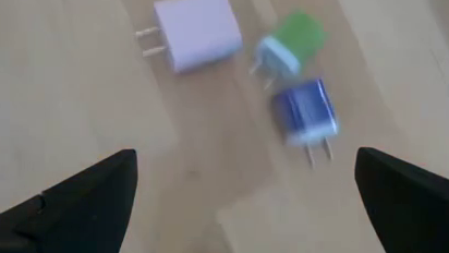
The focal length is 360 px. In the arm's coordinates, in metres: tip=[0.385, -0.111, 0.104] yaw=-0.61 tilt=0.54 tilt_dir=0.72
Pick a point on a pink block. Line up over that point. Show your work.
Pink block: pixel (195, 27)
Where the gripper would land: (207, 162)
Gap right in the picture ~ -0.011 m
Gap up in the picture ~ 0.077 m
Picture right, in the arm's axes = (cos(yaw), sin(yaw)) = (cos(-0.61), sin(-0.61)) = (0.820, -0.573)
Picture up, in the arm's axes = (-sin(yaw), cos(yaw)) = (0.573, 0.820)
Move = gap right * picture right + gap up * picture up = -0.011 * (0.820, -0.573) + 0.077 * (0.573, 0.820) = (0.035, 0.069) m
New position = tip + move = (0.385, -0.111) + (0.035, 0.069) = (0.420, -0.042) m
Distance to move = sqrt(0.035**2 + 0.069**2) = 0.077 m
Lined up to begin with (within 0.02 m)? 0.077 >= 0.02, so no
